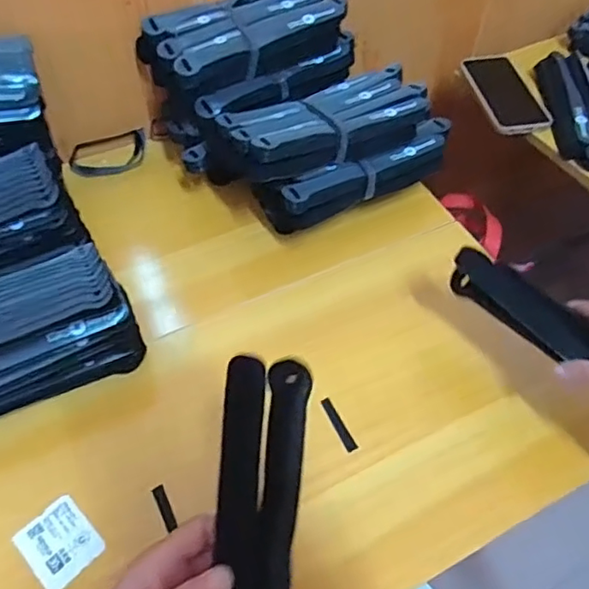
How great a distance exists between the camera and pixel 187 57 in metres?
0.574

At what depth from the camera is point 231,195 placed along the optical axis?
658 millimetres

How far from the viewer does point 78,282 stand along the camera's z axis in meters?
0.464

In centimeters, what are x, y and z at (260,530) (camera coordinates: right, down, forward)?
(-1.9, 13.6, 31.5)

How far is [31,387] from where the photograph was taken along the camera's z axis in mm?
473

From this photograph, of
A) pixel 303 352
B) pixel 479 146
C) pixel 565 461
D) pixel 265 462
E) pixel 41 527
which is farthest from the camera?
pixel 479 146

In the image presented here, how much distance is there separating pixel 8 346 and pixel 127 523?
0.195 m

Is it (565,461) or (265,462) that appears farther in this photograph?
(565,461)

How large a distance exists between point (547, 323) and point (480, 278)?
6.6cm

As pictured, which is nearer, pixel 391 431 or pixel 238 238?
pixel 391 431

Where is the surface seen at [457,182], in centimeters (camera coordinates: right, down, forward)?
(29.7, -20.3, 99.5)

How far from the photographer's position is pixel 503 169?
0.936 meters

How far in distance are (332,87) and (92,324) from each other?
15.08 inches

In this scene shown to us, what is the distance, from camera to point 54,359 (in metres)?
0.467

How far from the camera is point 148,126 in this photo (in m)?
0.716

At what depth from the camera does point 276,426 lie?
33.8 centimetres

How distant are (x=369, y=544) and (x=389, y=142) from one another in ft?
1.300

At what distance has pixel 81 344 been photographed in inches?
18.58

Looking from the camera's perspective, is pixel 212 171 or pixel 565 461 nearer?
pixel 565 461

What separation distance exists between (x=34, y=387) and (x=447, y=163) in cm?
78.6

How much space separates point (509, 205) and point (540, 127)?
247 millimetres

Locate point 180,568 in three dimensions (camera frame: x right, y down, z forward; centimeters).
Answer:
(-6.4, 15.4, 30.8)

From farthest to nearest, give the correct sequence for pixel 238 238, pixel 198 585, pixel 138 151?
pixel 138 151
pixel 238 238
pixel 198 585
